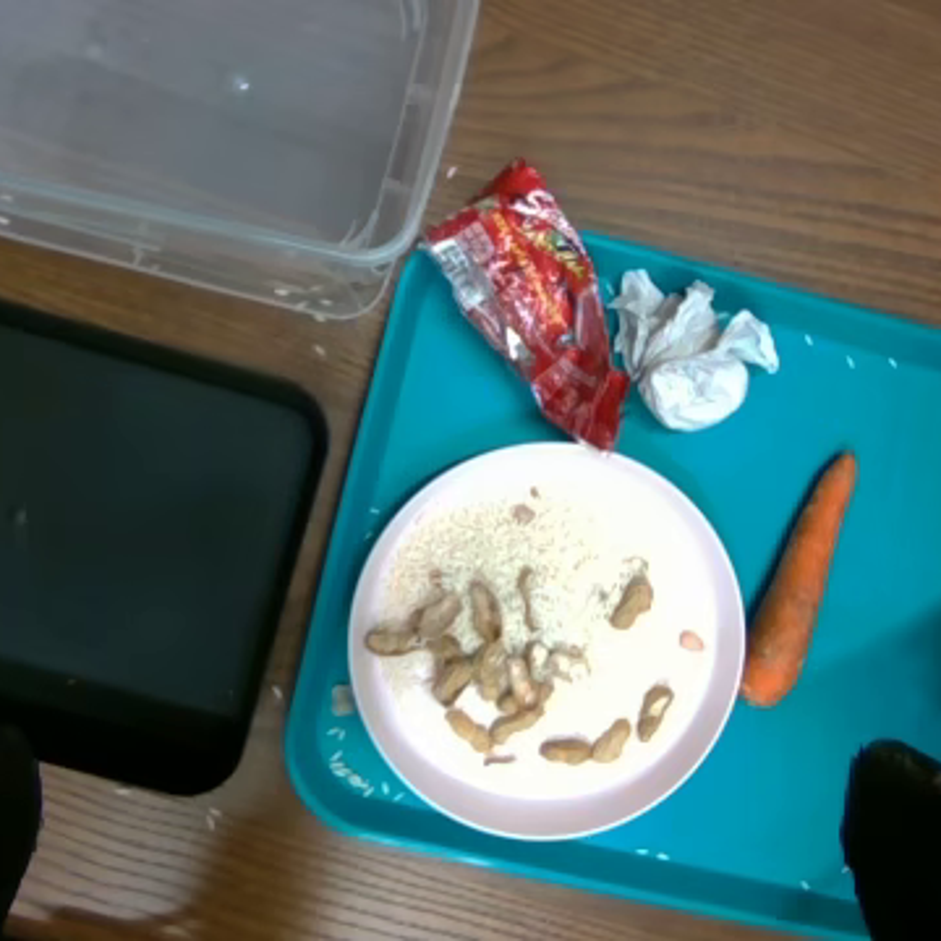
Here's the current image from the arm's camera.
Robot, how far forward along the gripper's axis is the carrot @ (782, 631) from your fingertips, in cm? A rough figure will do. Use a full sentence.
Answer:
The approach-axis offset between the TCP and the carrot @ (782, 631) is 25 centimetres.
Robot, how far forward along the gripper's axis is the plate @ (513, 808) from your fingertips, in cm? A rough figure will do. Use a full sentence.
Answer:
The approach-axis offset between the TCP and the plate @ (513, 808) is 22 centimetres.
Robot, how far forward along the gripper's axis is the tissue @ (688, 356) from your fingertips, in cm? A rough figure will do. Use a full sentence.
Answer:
The approach-axis offset between the TCP and the tissue @ (688, 356) is 30 centimetres.
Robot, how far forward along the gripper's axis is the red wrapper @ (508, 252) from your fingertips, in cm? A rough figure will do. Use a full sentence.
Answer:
The approach-axis offset between the TCP and the red wrapper @ (508, 252) is 32 centimetres.
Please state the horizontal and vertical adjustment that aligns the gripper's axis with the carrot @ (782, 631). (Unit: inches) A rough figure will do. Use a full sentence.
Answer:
To line the gripper up with the carrot @ (782, 631) in its own frame, it should move 6 inches right and 7 inches down.
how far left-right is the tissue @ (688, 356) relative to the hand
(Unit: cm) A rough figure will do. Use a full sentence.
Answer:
To line the gripper up with the tissue @ (688, 356), it needs to move 11 centimetres right.
